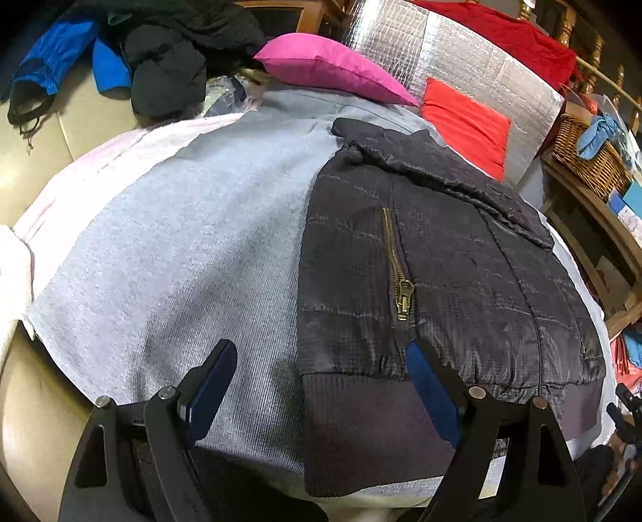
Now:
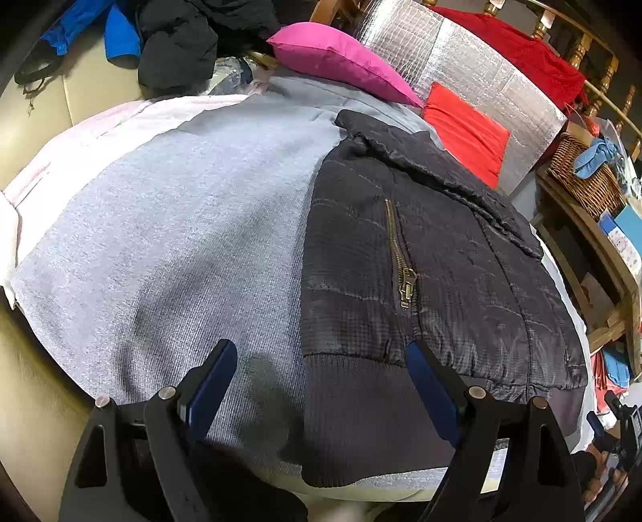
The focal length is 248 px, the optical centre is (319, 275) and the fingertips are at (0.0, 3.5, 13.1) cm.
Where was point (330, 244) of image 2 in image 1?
[324, 263]
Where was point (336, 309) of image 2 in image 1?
[329, 329]
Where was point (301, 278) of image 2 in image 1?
[297, 298]
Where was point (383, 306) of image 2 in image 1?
[378, 321]
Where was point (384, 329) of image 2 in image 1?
[379, 345]
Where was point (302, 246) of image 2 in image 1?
[298, 267]
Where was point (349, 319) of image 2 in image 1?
[343, 338]
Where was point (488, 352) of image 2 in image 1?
[493, 357]
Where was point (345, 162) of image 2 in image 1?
[340, 175]
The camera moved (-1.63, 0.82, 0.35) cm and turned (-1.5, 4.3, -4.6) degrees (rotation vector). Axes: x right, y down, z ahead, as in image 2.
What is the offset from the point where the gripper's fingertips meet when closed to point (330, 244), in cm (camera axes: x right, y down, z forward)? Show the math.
Same point in image 1: (324, 263)
Lens distortion: small
With the camera's turn undone = (324, 263) rotated by (1.5, -4.3, 4.6) degrees = (307, 256)
Shift in x = 307 − 330 = -23 px
Pixels from centre = 307 − 319 = -12 px
Depth = (focal length × move right − pixels from centre × move ahead) ÷ shift = (248 × (-1.63) − (-12) × 0.35) ÷ (-23) = (-404.24 − (-4.2)) ÷ (-23) = -400.04 ÷ (-23) = 17.4 cm
Right of the camera = (x − centre x) × depth ÷ focal length = (330 − 319) × 17.4 ÷ 248 = 0.8 cm
Down from the camera = (y − centre y) × depth ÷ focal length = (244 − 275) × 17.4 ÷ 248 = -2.2 cm
Offset = (right, down, depth) − fingertips = (0.8, -2.2, 17.4) − (0.0, 3.5, 13.1) = (0.8, -5.7, 4.3) cm
Between the fingers? no
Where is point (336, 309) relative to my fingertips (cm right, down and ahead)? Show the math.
Same point in image 1: (329, 329)
Lens distortion: small
With the camera's turn undone = (329, 329) rotated by (1.5, -4.3, 4.6) degrees = (306, 322)
Shift in x = 306 − 336 = -30 px
Pixels from centre = 306 − 319 = -13 px
Depth = (focal length × move right − pixels from centre × move ahead) ÷ shift = (248 × (-1.63) − (-13) × 0.35) ÷ (-30) = (-404.24 − (-4.55)) ÷ (-30) = -399.69 ÷ (-30) = 13.3 cm
Right of the camera = (x − centre x) × depth ÷ focal length = (336 − 319) × 13.3 ÷ 248 = 0.9 cm
Down from the camera = (y − centre y) × depth ÷ focal length = (309 − 275) × 13.3 ÷ 248 = 1.8 cm
Offset = (right, down, depth) − fingertips = (0.9, 1.8, 13.3) − (0.0, 3.5, 13.1) = (0.9, -1.7, 0.2) cm
Between the fingers? maybe
